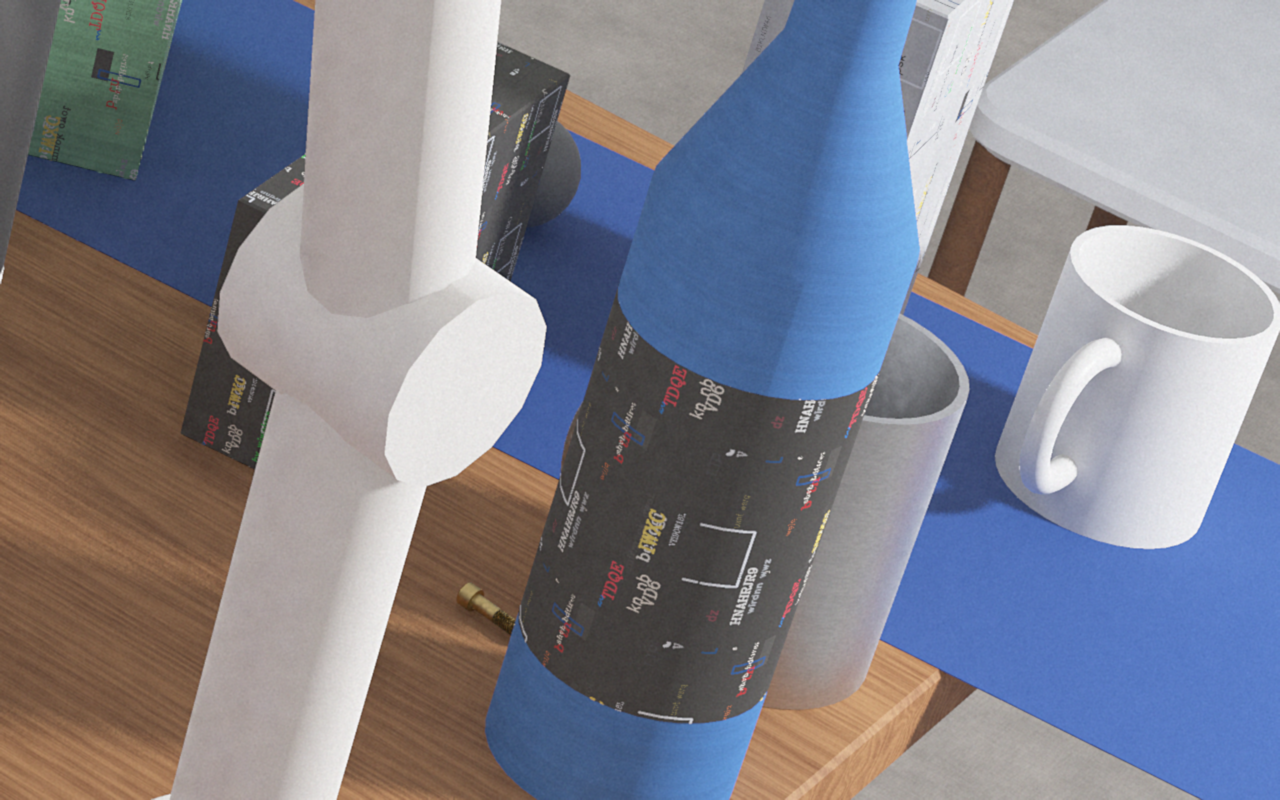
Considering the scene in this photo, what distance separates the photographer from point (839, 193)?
1.036 metres

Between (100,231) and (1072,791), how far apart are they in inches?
60.65

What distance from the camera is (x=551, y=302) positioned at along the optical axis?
138.4cm

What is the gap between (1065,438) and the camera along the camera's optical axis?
133.5 cm

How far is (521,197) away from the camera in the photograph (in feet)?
4.427

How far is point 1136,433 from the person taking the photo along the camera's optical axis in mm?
1323

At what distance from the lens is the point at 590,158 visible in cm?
148.9

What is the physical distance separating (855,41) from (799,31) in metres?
0.016

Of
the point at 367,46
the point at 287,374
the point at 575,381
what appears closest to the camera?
the point at 367,46

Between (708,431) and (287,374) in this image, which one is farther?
(708,431)

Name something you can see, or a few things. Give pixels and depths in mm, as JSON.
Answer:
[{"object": "bolt", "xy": [484, 607], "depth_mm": 1198}]

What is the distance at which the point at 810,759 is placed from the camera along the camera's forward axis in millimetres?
1185

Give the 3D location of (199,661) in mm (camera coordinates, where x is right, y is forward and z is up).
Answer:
(-128, 1143, -76)

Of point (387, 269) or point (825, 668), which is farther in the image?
point (825, 668)

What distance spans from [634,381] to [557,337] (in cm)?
29.7

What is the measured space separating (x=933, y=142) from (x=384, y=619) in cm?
41.9

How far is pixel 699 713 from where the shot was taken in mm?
1110

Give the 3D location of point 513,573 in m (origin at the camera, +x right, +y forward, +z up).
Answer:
(-0.040, 1.229, -0.054)
